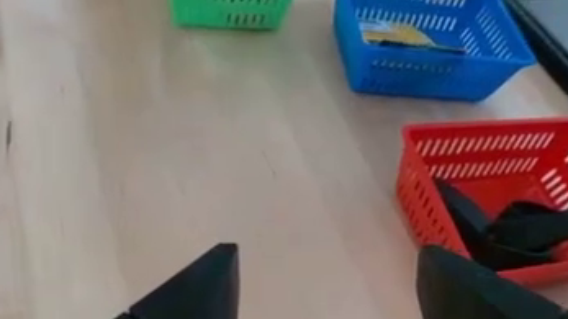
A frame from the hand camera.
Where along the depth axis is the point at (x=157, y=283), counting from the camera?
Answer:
304 mm
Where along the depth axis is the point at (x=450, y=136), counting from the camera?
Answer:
363 mm
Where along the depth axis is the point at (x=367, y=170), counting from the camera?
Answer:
392 mm
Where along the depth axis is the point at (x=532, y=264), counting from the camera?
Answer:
334 mm
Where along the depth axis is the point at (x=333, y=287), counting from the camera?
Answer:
326 mm
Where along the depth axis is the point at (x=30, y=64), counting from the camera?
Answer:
390 mm
